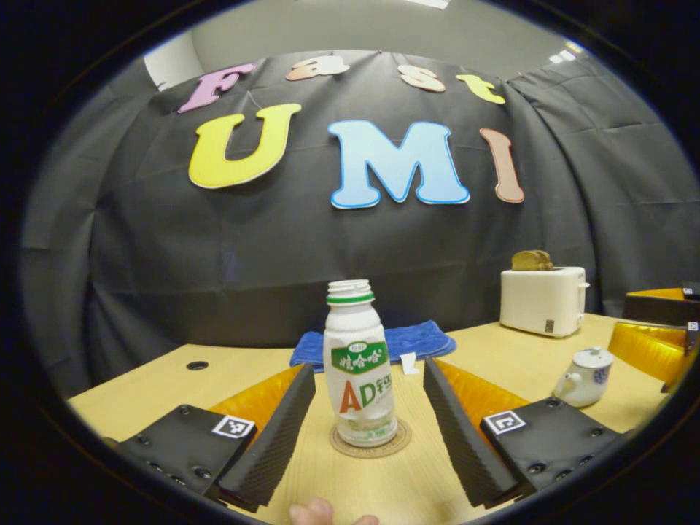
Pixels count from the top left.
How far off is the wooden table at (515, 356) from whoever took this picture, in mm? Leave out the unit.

338

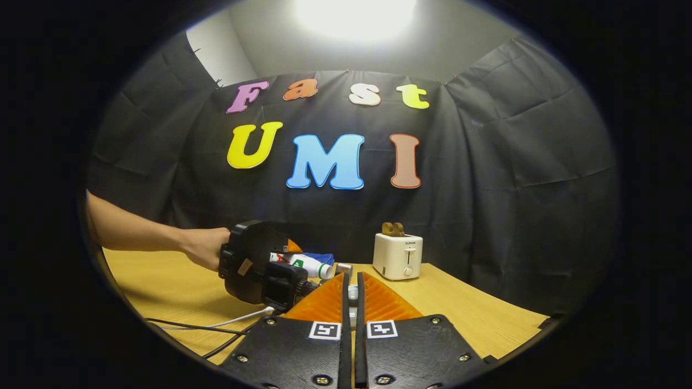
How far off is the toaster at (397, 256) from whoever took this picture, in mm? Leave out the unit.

499

